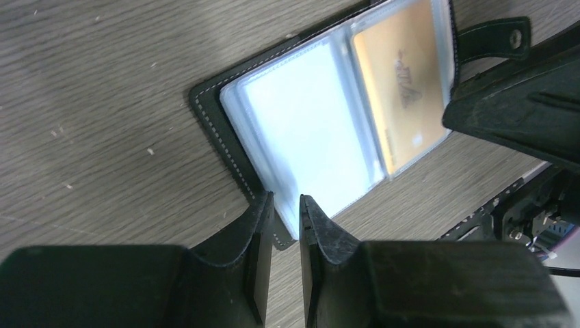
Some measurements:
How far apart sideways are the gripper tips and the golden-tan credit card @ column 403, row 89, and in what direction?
right: 67 millimeters
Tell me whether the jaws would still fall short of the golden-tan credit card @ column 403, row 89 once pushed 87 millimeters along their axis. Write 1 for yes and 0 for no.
0
